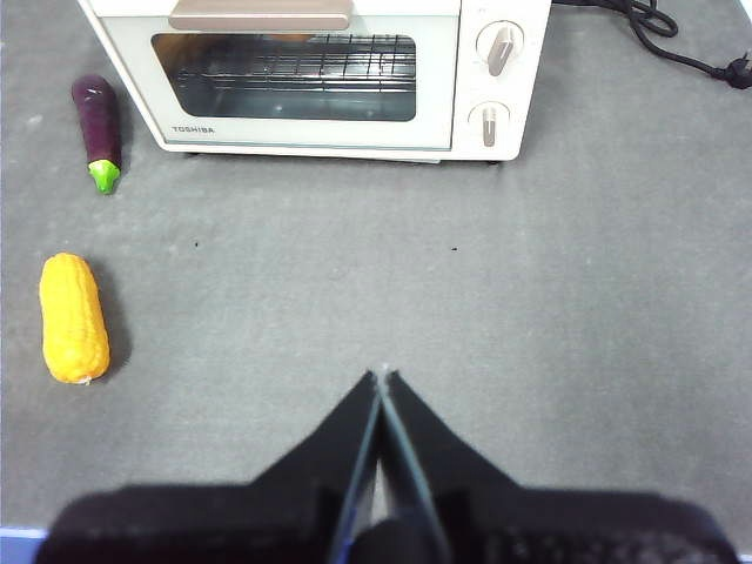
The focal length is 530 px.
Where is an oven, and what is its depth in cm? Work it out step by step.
Pixel: (447, 72)
Endpoints: (122, 81), (534, 81)
Span in pixels = 534 − 122 = 412 px
True span ≈ 36.0 cm
Depth = focal length × true span / span in pixels = 530 × 36.0 / 412 = 46.3 cm
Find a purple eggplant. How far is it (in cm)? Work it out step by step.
Pixel: (98, 119)
Endpoints: (84, 137), (118, 129)
Span in pixels = √((118 − 84)² + (137 − 129)²) = 35 px
True span ≈ 3.6 cm
Depth = focal length × true span / span in pixels = 530 × 3.6 / 35 = 54.5 cm
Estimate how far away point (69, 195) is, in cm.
55.0
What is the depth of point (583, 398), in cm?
42.1
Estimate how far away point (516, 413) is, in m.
0.417
